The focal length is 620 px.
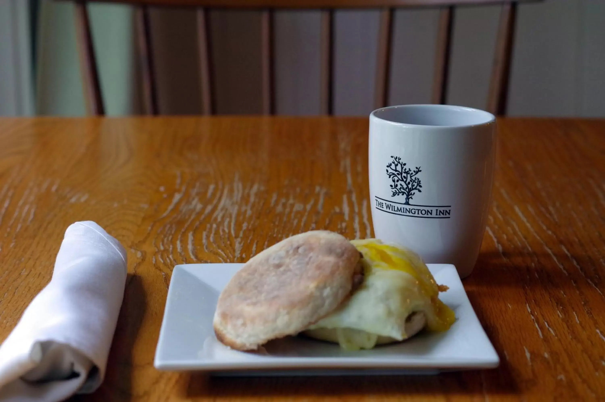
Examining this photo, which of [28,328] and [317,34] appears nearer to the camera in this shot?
[28,328]

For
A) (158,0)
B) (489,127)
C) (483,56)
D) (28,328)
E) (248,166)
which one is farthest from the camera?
(483,56)

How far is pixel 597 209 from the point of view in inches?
26.5

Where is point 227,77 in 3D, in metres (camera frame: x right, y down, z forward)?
(-0.25, -0.41, 2.08)

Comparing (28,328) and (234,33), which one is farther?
(234,33)

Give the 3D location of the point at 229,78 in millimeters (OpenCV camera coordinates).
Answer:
(-245, -410, 2080)

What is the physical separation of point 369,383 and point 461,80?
180 cm

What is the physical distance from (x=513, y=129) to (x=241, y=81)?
1.25m

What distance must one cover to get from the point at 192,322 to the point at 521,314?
233mm

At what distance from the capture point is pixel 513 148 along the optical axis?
0.91 m

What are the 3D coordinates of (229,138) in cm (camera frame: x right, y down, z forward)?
(-11, -10, 96)

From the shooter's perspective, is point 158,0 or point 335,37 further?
point 335,37

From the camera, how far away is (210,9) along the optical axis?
1169 mm

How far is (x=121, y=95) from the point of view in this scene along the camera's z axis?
1.85 metres

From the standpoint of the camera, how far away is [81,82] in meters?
1.75

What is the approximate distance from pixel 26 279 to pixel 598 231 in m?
0.53

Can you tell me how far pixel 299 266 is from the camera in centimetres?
38

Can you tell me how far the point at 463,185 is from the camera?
48cm

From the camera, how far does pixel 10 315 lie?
0.45 m

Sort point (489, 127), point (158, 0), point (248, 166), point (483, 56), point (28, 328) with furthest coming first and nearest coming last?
point (483, 56) → point (158, 0) → point (248, 166) → point (489, 127) → point (28, 328)

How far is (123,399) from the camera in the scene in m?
0.35

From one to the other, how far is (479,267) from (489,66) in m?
1.59

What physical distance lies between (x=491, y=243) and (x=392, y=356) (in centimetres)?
27
